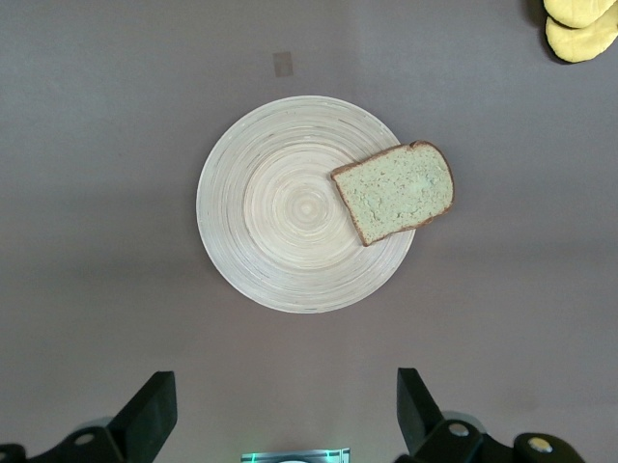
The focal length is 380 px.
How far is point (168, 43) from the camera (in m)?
0.476
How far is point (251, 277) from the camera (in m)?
0.541
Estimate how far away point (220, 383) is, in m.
0.619
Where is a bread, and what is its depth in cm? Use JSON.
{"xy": [393, 192], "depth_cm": 49.3}
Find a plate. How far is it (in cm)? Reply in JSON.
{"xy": [280, 236], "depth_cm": 54.6}
